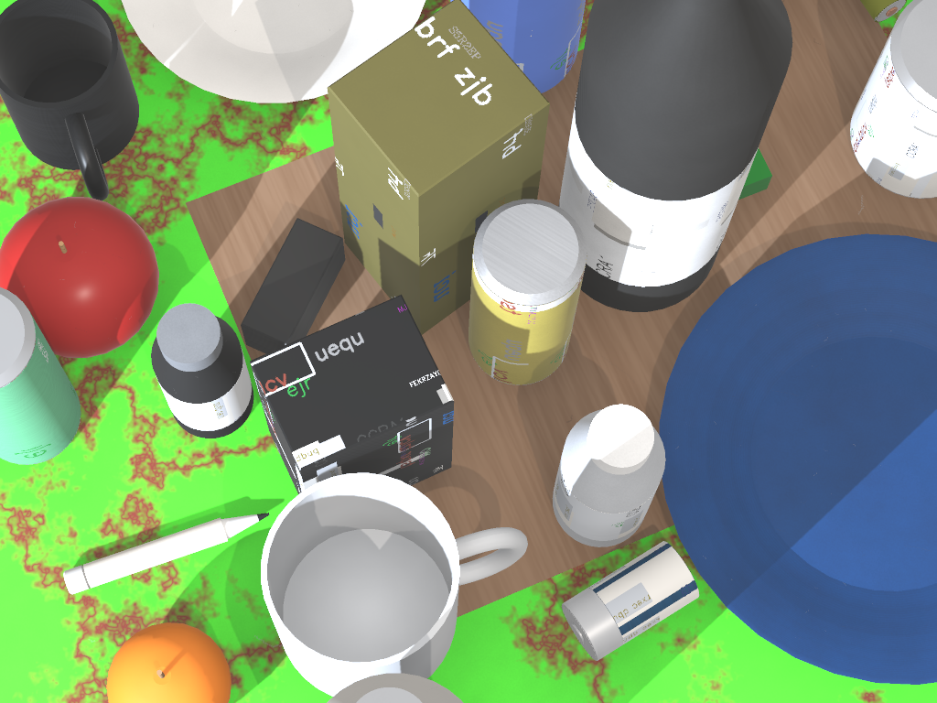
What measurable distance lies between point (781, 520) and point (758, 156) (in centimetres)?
19.6

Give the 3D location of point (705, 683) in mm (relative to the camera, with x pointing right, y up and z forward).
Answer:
(119, -166, 1004)

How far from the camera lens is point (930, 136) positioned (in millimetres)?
1012

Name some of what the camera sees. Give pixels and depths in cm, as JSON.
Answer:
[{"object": "marker", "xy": [156, 552], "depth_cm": 100.7}, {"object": "can", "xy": [524, 290], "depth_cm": 92.4}]

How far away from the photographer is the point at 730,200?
950 millimetres

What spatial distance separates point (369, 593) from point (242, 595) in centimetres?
6.4

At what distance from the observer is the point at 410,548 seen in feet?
3.340

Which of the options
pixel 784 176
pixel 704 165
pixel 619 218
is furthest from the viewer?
pixel 784 176

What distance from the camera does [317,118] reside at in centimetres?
109.5

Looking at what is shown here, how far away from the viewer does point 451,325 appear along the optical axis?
1.060 m

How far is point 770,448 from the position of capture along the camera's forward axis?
1.038 meters

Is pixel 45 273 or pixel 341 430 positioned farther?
pixel 45 273

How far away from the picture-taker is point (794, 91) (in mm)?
1106

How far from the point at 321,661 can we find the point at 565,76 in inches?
14.85

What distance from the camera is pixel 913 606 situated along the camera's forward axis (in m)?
1.010

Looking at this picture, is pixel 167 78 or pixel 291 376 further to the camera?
pixel 167 78

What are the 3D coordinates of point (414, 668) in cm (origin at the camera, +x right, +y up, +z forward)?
(-2.5, -14.9, 94.3)

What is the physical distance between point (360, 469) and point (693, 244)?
0.196 meters
